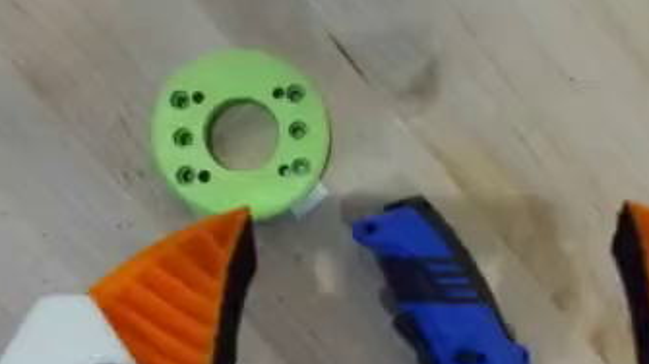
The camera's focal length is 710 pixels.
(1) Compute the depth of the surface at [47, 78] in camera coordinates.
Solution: 387 millimetres.
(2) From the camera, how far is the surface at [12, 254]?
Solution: I'd say 384 millimetres.
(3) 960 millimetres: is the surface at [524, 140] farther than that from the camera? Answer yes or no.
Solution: no
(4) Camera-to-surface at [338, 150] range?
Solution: Roughly 394 millimetres from the viewpoint.
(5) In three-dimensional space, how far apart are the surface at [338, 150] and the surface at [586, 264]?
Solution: They're about 160 millimetres apart.
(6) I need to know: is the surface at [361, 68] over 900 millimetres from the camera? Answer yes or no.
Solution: no
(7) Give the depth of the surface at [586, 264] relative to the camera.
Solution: Depth: 400 millimetres.
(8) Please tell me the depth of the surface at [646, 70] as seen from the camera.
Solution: The camera is 405 millimetres from the surface at [646, 70].
